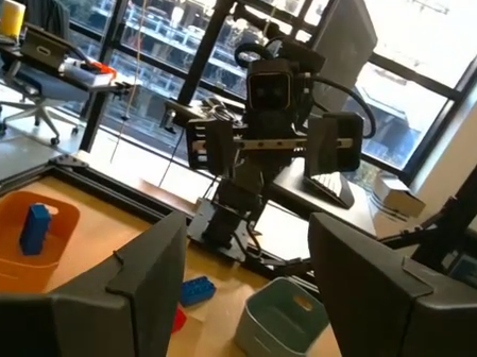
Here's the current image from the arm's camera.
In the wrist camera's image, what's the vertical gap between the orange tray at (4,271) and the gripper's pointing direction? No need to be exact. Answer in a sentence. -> Nudge it 19 centimeters down.
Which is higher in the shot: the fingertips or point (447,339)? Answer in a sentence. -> In the shot, the fingertips appear higher than point (447,339).
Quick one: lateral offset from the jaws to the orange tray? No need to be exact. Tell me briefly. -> Maybe 25 centimeters to the left.
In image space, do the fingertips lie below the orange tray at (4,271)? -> No.
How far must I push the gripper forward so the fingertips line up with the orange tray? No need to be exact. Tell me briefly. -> 23 centimeters along the approach axis.
